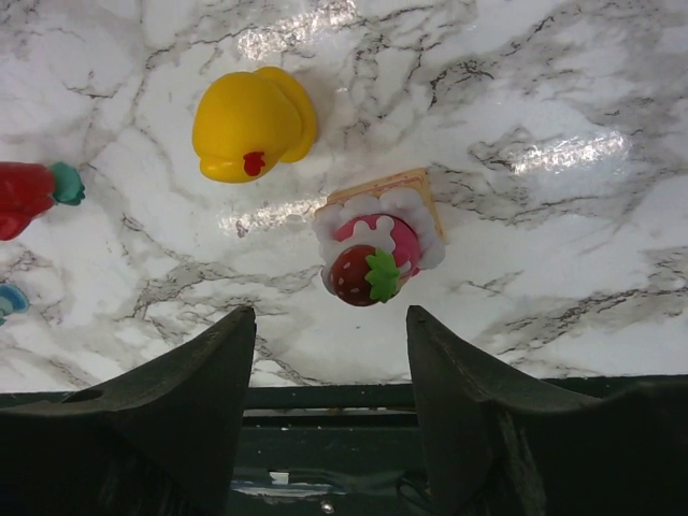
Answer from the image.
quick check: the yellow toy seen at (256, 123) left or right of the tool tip Left
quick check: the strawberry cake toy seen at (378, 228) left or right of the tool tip Right
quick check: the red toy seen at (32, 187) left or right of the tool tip Left
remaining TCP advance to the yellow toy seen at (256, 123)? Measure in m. 0.049 m
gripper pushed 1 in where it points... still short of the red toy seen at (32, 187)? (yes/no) Yes
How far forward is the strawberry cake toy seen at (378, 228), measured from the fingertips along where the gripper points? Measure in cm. 2.7 cm
